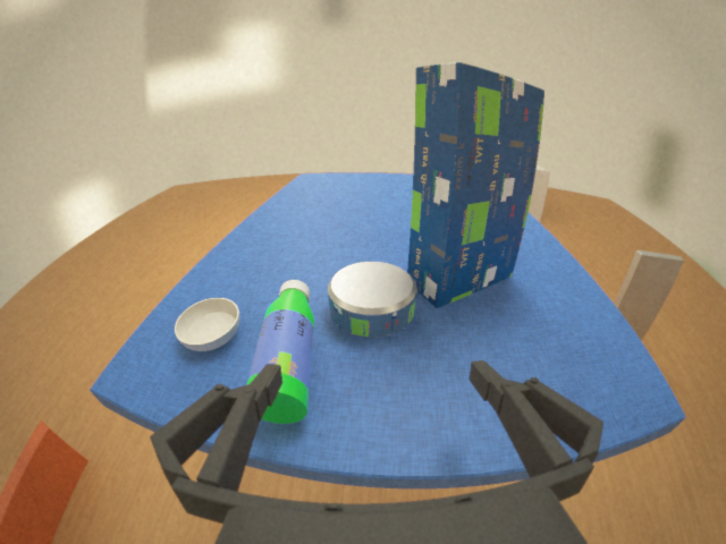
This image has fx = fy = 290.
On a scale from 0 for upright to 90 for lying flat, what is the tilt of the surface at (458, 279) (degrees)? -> 0
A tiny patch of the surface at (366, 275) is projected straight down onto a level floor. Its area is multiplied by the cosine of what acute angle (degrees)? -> 0
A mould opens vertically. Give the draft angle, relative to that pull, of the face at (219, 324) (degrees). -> 90
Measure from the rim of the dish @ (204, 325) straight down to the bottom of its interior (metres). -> 0.014
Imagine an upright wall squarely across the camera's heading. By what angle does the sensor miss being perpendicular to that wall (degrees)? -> 58
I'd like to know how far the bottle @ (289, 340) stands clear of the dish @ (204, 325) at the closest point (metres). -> 0.032
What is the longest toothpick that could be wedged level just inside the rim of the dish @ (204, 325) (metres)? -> 0.067
